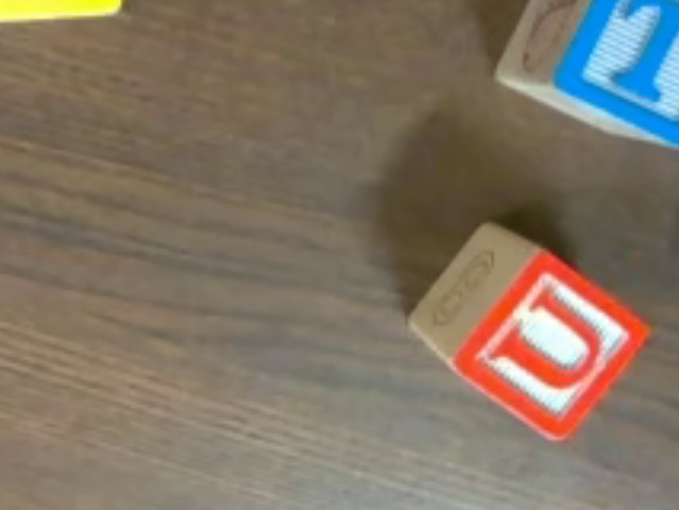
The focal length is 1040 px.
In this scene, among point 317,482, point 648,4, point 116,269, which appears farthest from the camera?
point 317,482

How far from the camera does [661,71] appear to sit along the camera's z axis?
0.212 meters

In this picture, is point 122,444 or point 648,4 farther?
point 122,444

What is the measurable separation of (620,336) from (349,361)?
5.8 centimetres

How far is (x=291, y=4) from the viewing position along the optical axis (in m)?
0.224

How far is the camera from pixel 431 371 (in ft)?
0.817

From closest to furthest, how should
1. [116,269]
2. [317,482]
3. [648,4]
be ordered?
[648,4], [116,269], [317,482]

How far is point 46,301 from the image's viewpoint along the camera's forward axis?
0.744 ft

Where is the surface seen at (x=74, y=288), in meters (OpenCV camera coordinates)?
(-0.059, 0.008, 0.227)

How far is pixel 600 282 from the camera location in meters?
0.253

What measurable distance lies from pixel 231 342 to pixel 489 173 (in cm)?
6.9

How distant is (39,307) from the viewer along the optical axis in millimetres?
227

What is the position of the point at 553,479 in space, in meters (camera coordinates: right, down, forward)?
(0.049, 0.053, 0.261)

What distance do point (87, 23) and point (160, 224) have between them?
0.047 m

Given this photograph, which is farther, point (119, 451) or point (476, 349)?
point (119, 451)

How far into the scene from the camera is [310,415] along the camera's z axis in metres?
0.245

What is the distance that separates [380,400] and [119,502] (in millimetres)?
65

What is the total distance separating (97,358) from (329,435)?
0.057m

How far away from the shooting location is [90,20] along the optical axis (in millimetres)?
215

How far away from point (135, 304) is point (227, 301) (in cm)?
2.1

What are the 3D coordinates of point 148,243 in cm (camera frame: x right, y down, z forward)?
(-4.3, -0.2, 22.9)

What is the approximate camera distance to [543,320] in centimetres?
21.8

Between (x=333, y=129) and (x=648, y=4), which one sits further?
(x=333, y=129)
